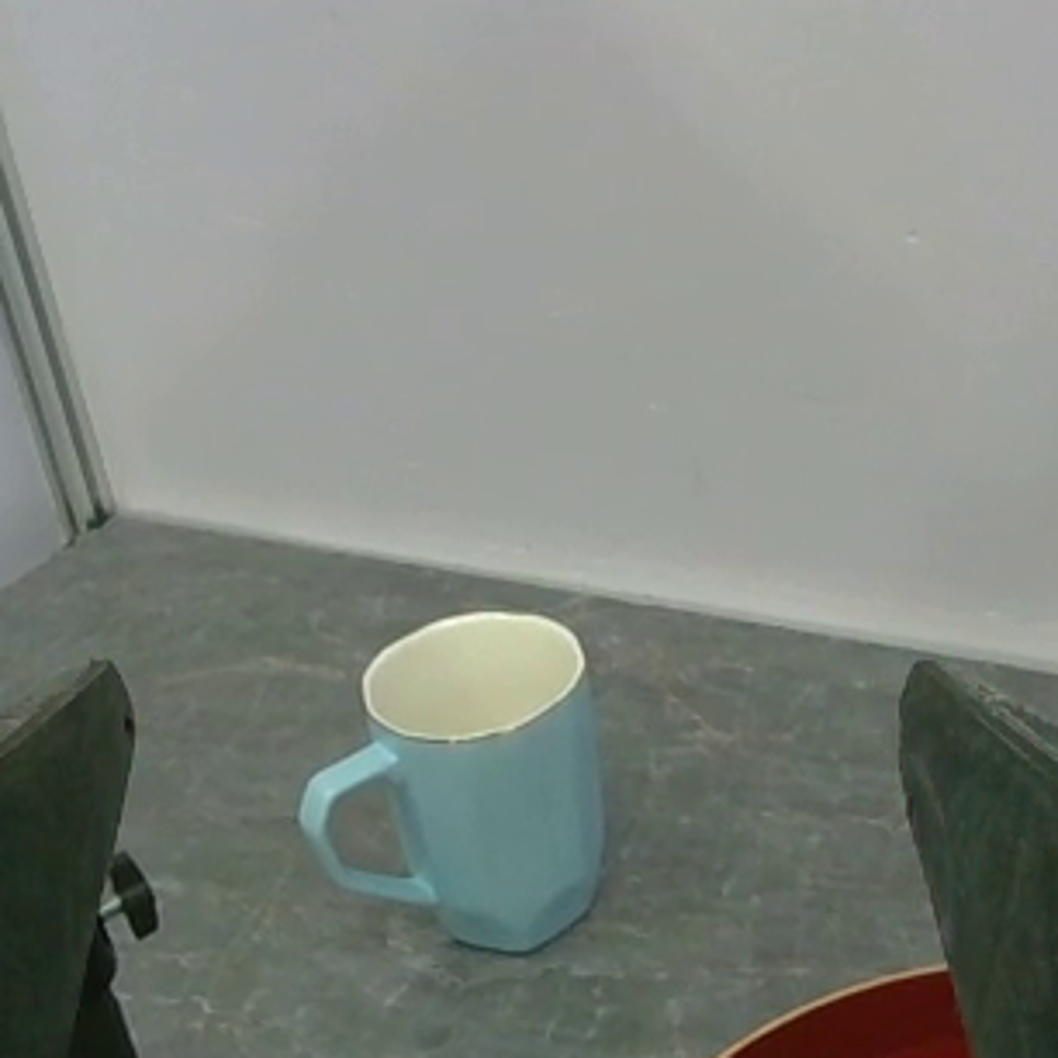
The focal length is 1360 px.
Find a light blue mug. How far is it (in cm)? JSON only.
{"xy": [482, 748], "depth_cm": 45.7}
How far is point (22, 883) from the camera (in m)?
0.117
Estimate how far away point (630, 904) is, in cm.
53.3
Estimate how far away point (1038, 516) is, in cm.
64.2
